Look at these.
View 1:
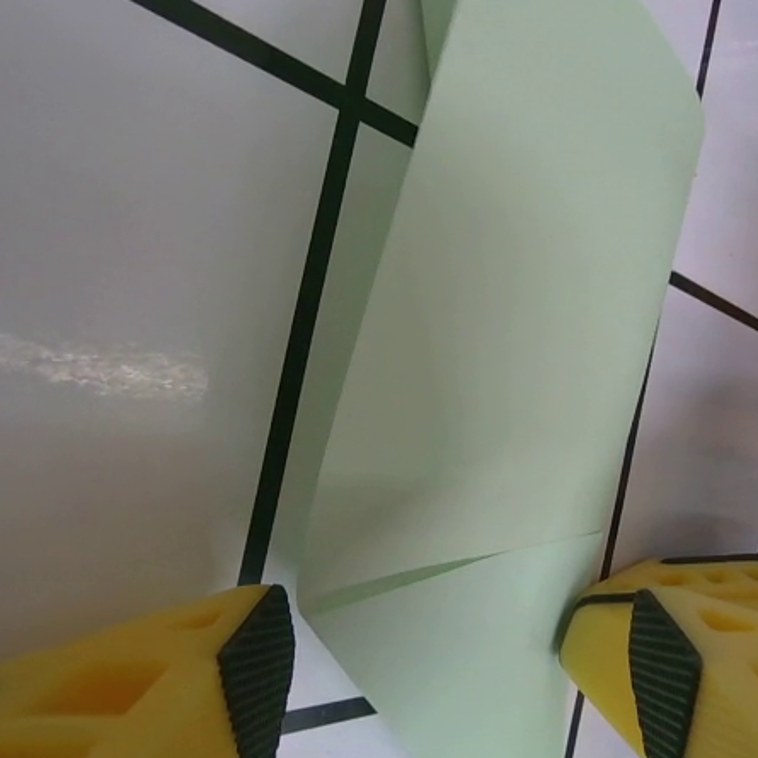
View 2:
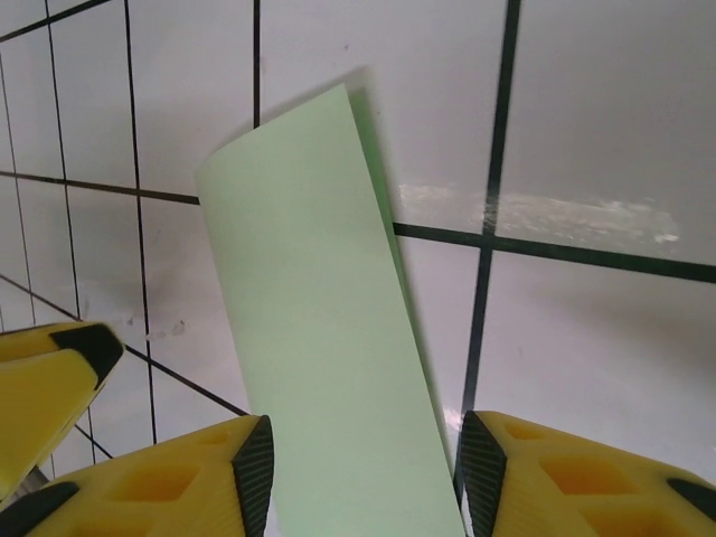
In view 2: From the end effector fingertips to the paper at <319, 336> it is 8.3 cm.
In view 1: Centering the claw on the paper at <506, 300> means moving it 0.9 cm right and 2.6 cm up.
